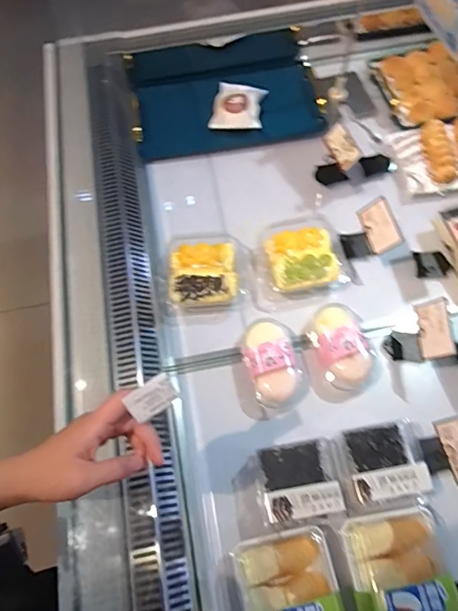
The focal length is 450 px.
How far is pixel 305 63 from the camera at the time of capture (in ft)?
3.409

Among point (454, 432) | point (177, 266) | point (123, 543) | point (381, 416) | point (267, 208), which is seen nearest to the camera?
point (123, 543)

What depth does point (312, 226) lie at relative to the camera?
814 mm

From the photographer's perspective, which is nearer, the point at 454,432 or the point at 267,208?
the point at 454,432

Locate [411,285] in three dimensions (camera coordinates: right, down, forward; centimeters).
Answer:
(32.7, -3.6, 80.9)

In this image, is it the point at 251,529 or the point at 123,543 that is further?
the point at 251,529

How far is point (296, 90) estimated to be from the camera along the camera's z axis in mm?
999

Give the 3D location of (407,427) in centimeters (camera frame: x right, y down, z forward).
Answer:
(26.6, 18.2, 67.4)

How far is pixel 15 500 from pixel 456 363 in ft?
2.200

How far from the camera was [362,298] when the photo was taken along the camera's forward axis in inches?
32.34

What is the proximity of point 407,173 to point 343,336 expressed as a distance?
0.395 metres

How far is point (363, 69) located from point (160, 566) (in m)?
1.048

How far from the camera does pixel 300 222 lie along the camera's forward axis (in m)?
0.843

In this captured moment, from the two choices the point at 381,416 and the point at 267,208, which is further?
the point at 267,208

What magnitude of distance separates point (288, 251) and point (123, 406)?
47.0 centimetres

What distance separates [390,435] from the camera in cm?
64.9

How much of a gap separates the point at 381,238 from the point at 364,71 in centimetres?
49.8

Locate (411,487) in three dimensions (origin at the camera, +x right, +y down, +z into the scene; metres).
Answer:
(0.245, 0.243, 0.605)

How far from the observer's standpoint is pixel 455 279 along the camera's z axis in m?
0.786

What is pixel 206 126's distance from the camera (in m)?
0.951

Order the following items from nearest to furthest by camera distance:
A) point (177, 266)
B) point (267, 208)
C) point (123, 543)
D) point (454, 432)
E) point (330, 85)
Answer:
point (123, 543), point (454, 432), point (177, 266), point (267, 208), point (330, 85)

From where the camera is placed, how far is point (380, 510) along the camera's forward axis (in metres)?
0.631

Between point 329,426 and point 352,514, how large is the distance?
0.423ft
